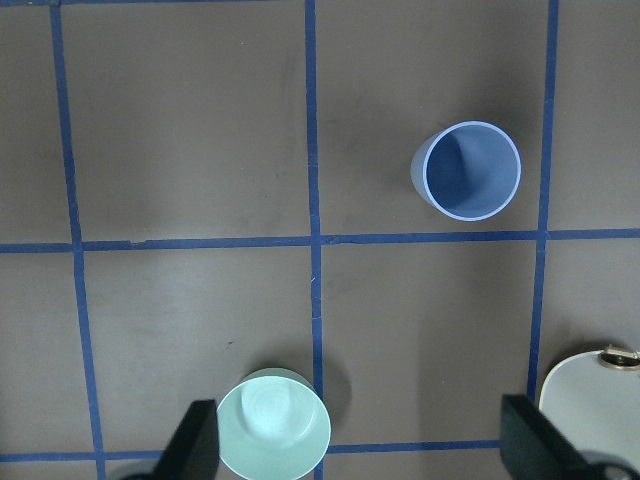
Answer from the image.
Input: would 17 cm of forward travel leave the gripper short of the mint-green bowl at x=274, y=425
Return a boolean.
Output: true
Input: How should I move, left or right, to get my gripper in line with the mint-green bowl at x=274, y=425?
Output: Left for the mint-green bowl at x=274, y=425.
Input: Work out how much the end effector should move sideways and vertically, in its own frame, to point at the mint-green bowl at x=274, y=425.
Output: The gripper should go 6.6 cm left and 18.5 cm down.
